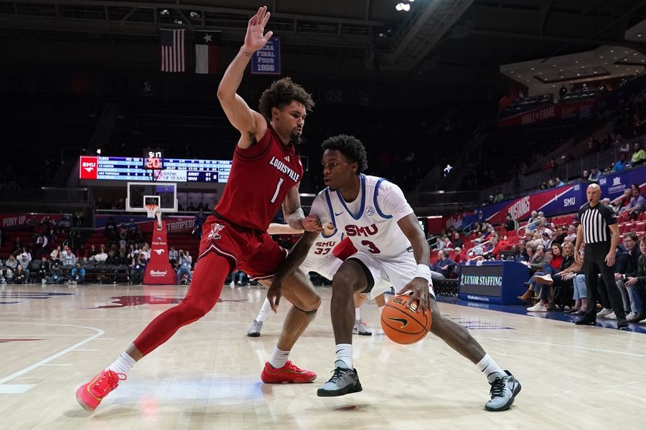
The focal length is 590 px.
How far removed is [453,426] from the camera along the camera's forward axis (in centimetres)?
290

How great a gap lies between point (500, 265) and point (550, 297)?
62.8 inches

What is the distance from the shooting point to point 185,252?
2358 centimetres

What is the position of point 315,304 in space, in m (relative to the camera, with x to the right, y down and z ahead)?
(-0.05, 0.61, 4.02)

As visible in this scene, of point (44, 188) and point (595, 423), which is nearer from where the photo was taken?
point (595, 423)

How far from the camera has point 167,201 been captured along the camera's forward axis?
22.0 meters

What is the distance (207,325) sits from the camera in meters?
7.90

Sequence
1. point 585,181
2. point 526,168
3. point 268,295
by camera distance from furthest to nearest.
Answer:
1. point 526,168
2. point 585,181
3. point 268,295

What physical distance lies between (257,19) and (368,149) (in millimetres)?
30093

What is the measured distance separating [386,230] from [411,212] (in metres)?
0.34

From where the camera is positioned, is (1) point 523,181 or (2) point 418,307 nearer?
(2) point 418,307

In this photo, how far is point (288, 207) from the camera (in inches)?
159

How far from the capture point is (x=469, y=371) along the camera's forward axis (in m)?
4.41

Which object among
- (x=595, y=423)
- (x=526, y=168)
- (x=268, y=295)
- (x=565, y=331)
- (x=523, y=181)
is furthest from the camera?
(x=526, y=168)

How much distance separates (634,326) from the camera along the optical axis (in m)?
7.65

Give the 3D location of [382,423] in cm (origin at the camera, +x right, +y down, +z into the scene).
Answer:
(29, 104, 293)

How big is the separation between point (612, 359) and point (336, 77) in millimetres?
28444

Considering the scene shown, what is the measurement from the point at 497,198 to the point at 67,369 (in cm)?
2096

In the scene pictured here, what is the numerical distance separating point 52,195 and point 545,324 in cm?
2409

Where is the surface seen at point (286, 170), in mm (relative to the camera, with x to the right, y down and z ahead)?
(-230, -279, 3670)

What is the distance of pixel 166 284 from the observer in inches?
794

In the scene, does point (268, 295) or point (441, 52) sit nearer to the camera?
point (268, 295)

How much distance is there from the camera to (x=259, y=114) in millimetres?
3566
